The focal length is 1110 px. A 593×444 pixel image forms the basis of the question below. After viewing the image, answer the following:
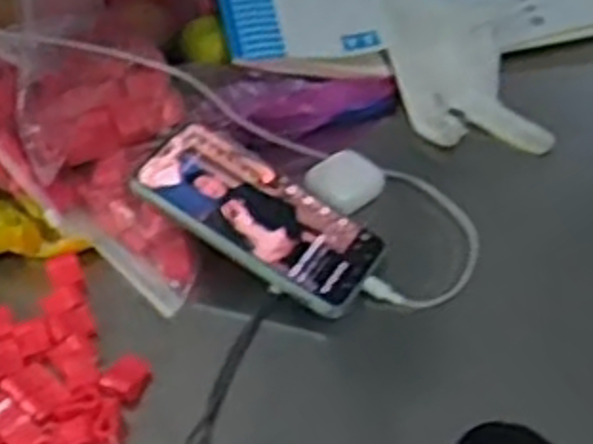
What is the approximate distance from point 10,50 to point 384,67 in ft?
0.89

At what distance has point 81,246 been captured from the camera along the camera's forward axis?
73.8 centimetres

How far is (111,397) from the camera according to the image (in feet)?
2.17

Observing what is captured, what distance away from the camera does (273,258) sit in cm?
69.3

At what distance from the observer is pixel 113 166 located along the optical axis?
735 millimetres

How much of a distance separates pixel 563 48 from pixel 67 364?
465mm

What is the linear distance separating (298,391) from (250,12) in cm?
42.1

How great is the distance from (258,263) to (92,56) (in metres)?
0.20

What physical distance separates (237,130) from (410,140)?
0.13 m

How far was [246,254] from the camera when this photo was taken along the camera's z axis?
2.262 ft

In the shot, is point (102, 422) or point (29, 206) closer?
point (102, 422)

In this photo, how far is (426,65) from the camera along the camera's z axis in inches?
32.01

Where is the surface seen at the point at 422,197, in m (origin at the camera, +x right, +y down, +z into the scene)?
(0.085, -0.017, 0.760)

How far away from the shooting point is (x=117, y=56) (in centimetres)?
76.3

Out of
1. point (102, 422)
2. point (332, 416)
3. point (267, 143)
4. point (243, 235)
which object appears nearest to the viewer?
point (102, 422)

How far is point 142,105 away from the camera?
29.37 inches

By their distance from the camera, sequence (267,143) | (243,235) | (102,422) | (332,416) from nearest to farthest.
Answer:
(102,422) → (243,235) → (267,143) → (332,416)

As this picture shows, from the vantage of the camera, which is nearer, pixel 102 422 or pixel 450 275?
pixel 102 422

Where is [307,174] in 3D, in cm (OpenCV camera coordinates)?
(0.8, -3.2, 75.8)

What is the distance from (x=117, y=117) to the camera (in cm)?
74.4

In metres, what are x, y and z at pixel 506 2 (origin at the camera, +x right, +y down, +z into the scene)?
(0.160, -0.168, 0.871)

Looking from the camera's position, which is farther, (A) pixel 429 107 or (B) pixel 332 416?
(B) pixel 332 416

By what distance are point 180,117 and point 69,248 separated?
116 mm
